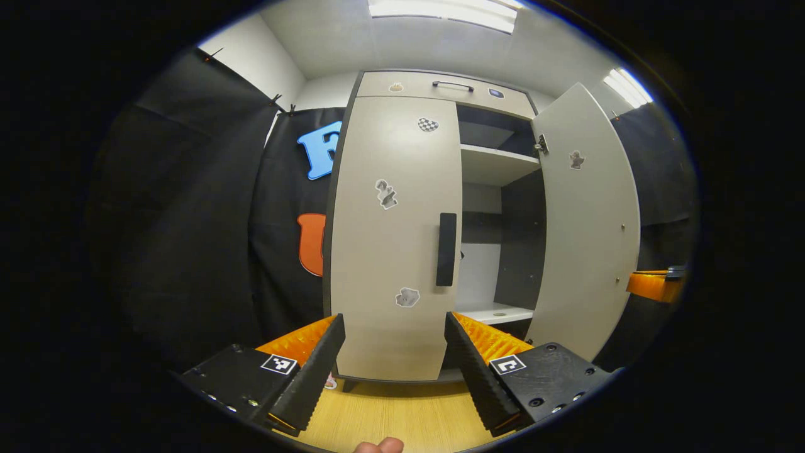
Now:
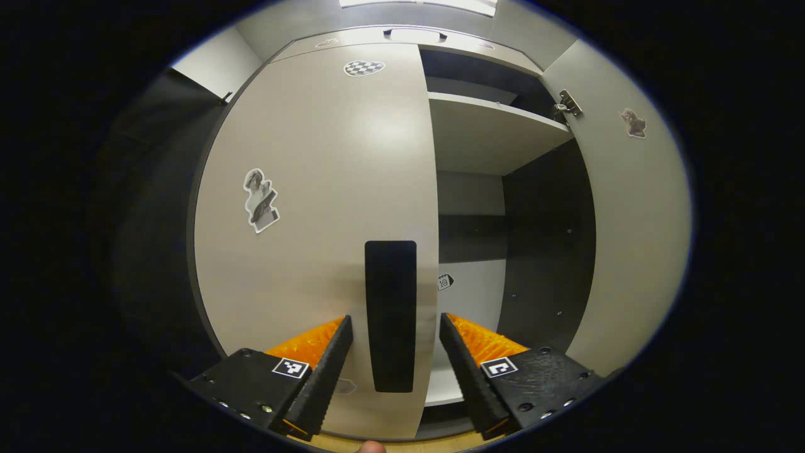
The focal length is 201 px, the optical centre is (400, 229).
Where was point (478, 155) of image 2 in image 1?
[485, 175]
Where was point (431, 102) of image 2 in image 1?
[462, 151]
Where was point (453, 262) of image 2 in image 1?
[469, 243]
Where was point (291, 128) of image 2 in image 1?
[398, 162]
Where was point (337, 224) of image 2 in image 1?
[424, 208]
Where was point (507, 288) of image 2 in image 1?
[501, 265]
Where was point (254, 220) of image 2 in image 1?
[383, 203]
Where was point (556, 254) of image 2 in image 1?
[530, 238]
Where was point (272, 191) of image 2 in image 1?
[393, 191]
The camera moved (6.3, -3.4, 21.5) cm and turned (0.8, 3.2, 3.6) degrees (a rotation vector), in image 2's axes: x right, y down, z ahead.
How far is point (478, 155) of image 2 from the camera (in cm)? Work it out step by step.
Match in image 1: (485, 175)
Lens distortion: too large to triangulate
Depth by eye ≈ 31.0 cm
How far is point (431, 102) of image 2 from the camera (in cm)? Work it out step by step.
Match in image 1: (462, 151)
Lens distortion: too large to triangulate
Depth by eye ≈ 17.2 cm
